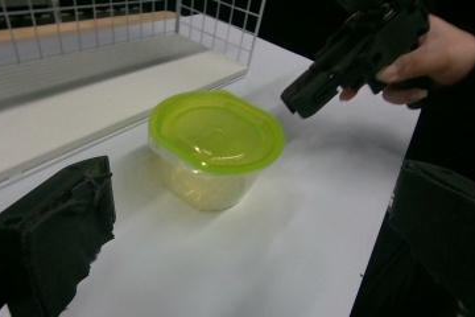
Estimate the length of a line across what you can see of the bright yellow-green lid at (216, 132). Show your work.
Real size ≈ 10.0 cm
Edges: (160, 104), (273, 161)
Apparent size = sqrt((273 - 160)^2 + (161 - 104)^2) = 127 px
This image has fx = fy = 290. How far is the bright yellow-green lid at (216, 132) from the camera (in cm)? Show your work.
Distance = focal length * real size / apparent size = 290 * 10.0 / 127 = 22.8 cm
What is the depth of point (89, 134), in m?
0.261
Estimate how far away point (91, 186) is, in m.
0.073
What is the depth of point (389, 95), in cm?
29.0
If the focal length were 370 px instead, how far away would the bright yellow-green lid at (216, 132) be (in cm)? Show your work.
Distance = focal length * real size / apparent size = 370 * 10.0 / 127 = 29.1 cm
